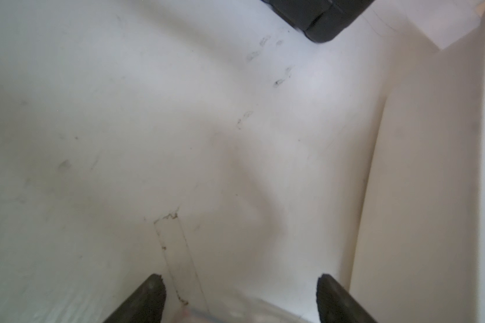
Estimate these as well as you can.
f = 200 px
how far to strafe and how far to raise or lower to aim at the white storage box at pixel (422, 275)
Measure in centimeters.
right: 8.2 and up: 1.0
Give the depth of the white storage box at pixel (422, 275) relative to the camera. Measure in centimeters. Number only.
8.8
